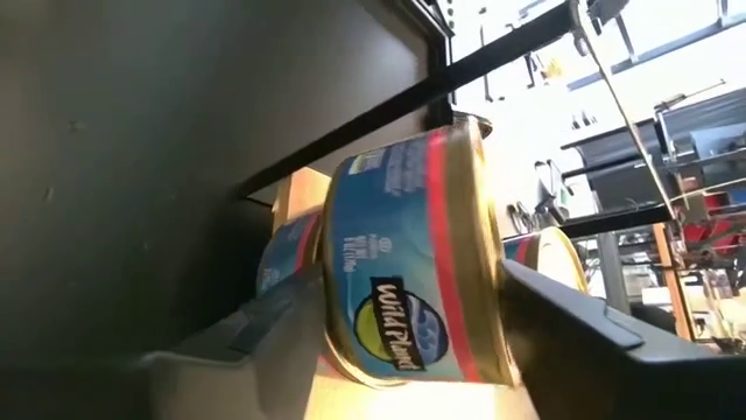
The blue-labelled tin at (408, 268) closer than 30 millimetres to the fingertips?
Yes.

